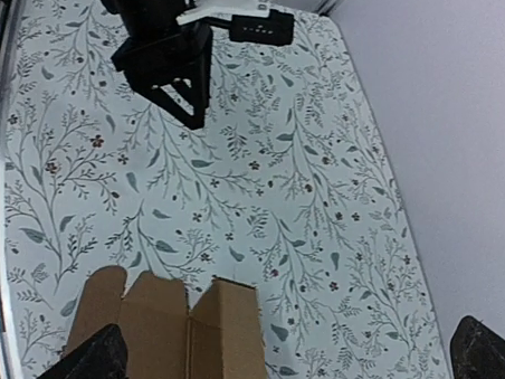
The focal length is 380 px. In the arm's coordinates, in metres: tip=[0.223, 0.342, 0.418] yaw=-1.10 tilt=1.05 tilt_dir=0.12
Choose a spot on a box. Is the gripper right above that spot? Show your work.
Box: pixel (197, 360)
Spot straight below the gripper: (116, 340)
Offset right in the image: about 0.101 m
Offset up in the image: about -0.018 m
Image right, in the arm's axes = (cos(yaw), sin(yaw)) = (cos(-1.10), sin(-1.10)) = (0.454, -0.891)
Image up, in the arm's axes = (-sin(yaw), cos(yaw)) = (0.891, 0.454)
Move = offset right * image right + offset up * image up = 0.101 * (0.454, -0.891) + (-0.018) * (0.891, 0.454) = (0.030, -0.098) m
Target = tip + move = (0.223, 0.342) + (0.030, -0.098) = (0.253, 0.244) m
Distance to move = sqrt(0.030^2 + (-0.098)^2) = 0.102 m
Lined up (within 0.02 m)? 0.102 >= 0.02, so no
